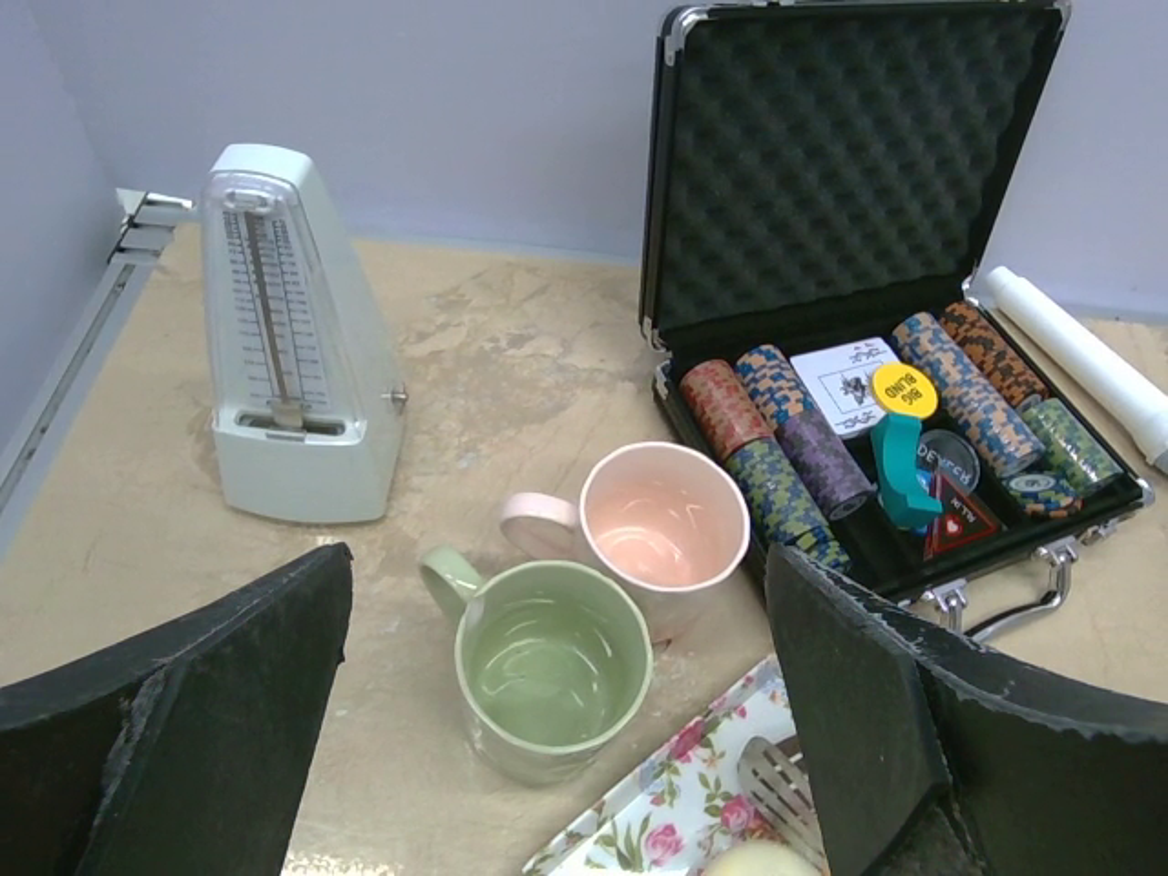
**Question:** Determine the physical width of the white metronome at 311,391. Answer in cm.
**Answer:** About 9.2 cm.

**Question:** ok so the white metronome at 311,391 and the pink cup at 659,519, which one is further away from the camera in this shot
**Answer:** The pink cup.

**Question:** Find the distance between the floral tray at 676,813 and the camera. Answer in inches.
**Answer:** About 14.2 in.

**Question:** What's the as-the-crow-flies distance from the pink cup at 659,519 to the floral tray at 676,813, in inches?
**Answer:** About 6.2 in.

